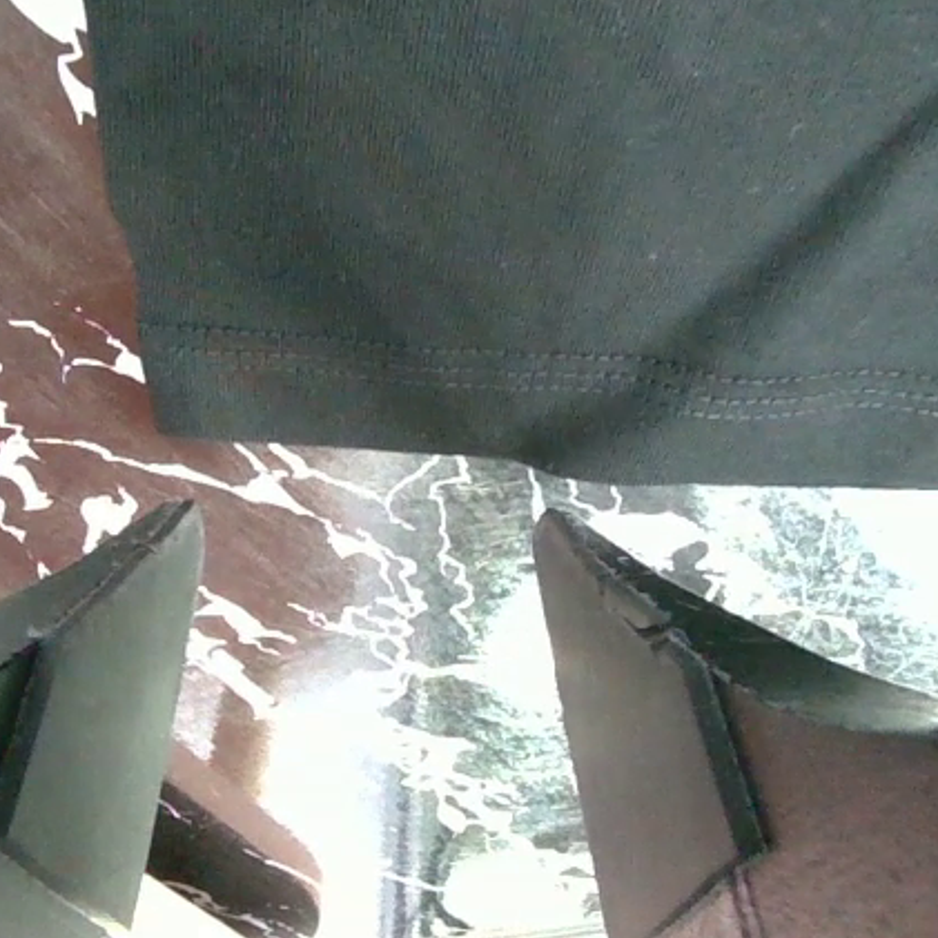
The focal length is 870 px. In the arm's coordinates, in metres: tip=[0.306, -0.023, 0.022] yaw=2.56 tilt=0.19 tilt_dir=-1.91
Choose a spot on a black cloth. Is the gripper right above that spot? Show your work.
Black cloth: pixel (671, 177)
Where the gripper would land: (373, 474)
Gap right in the image: about 0.041 m
Gap up in the image: about 0.060 m
Image right, in the arm's axes = (cos(yaw), sin(yaw)) = (cos(2.56), sin(2.56)) = (-0.836, 0.549)
Image up, in the arm's axes = (-sin(yaw), cos(yaw)) = (-0.549, -0.836)
Move = gap right * image right + gap up * image up = 0.041 * (-0.836, 0.549) + 0.060 * (-0.549, -0.836) = (-0.067, -0.028) m
New position = tip + move = (0.306, -0.023) + (-0.067, -0.028) = (0.239, -0.051) m
Distance to move = sqrt((-0.067)^2 + (-0.028)^2) = 0.073 m
Lined up (within 0.02 m)? 0.073 >= 0.02, so no
